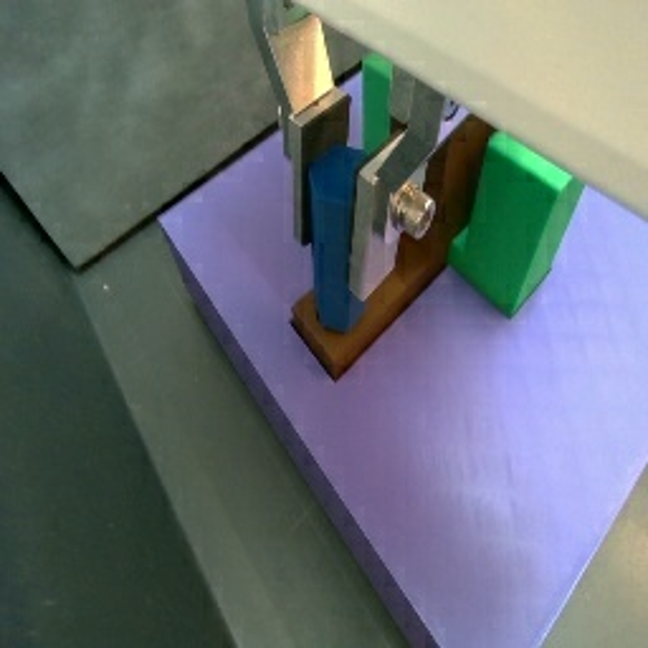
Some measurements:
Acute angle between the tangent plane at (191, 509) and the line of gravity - 90 deg
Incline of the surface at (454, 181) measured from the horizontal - 89 deg
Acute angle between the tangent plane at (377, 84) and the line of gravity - 5 deg
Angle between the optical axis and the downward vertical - 37 deg
